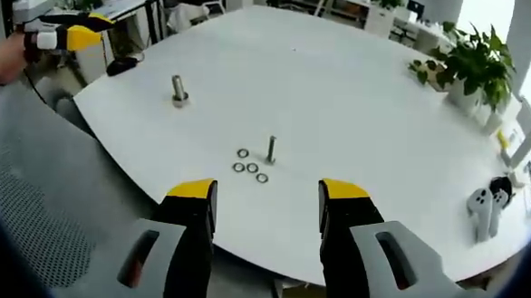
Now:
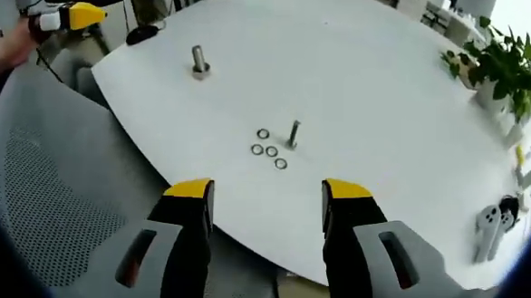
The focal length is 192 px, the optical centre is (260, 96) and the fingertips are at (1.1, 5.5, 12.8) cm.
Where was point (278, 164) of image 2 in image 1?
[259, 179]
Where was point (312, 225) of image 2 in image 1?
[300, 231]
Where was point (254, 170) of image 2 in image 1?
[237, 186]
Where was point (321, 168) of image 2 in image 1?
[301, 178]
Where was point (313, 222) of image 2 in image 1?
[302, 228]
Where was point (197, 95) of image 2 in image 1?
[178, 122]
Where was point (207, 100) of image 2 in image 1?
[187, 125]
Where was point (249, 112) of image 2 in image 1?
[228, 134]
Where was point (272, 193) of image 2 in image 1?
[257, 205]
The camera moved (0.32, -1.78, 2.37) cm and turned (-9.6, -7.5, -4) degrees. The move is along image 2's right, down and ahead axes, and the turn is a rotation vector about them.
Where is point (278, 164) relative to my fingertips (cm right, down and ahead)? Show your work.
In image 1: (259, 179)
Lens distortion: too large to triangulate
Estimated depth ≈ 25.9 cm
Right of the camera ≈ 2.5 cm
Down from the camera ≈ 9.6 cm
From the fingertips = (right, down, depth) - fingertips = (2.5, 9.6, 25.9) - (1.1, 5.5, 12.8) = (1.4, 4.1, 13.1) cm
Would closing now pinch that exact spot? no
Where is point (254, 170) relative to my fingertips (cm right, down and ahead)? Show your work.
In image 1: (237, 186)
Lens distortion: too large to triangulate
Estimated depth ≈ 25.2 cm
Right of the camera ≈ -0.8 cm
Down from the camera ≈ 10.2 cm
From the fingertips = (right, down, depth) - fingertips = (-0.8, 10.2, 25.2) - (1.1, 5.5, 12.8) = (-1.9, 4.7, 12.4) cm
Would closing now pinch that exact spot? no
